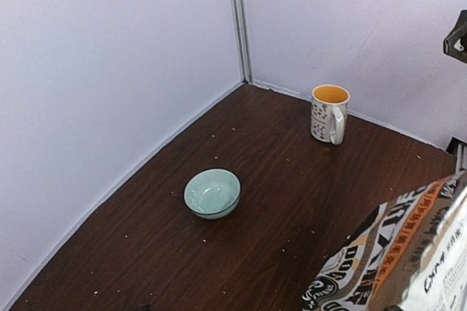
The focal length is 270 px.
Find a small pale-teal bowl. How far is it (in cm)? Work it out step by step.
Location: (212, 192)
Endpoints: (184, 193), (239, 193)
Apparent size = 239 - 184 = 55 px
True size ≈ 10.9 cm
Depth = focal length * true size / apparent size = 270 * 10.9 / 55 = 53.5 cm
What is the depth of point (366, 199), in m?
0.54
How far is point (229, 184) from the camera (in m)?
0.54
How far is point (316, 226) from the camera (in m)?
0.51
